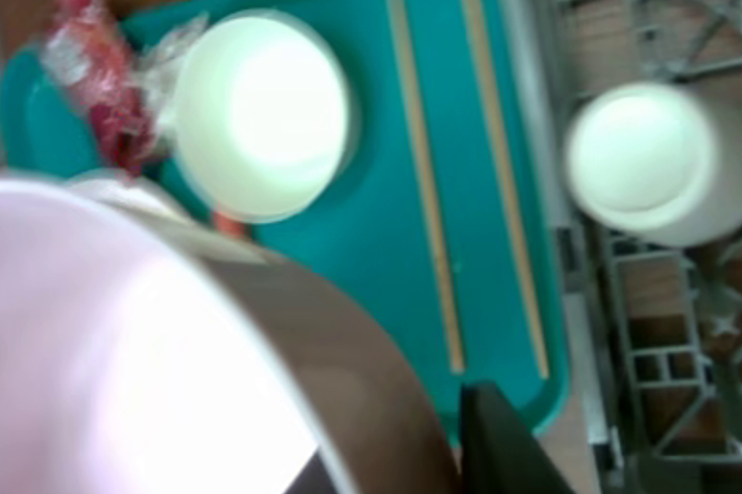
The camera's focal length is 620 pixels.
Q: Does the red wrapper come before or after the image centre in a left-to-right scan?
A: Before
Q: If this image were projected onto a see-through screen, is the red wrapper on the right or left for viewers on the projector's side?
A: Left
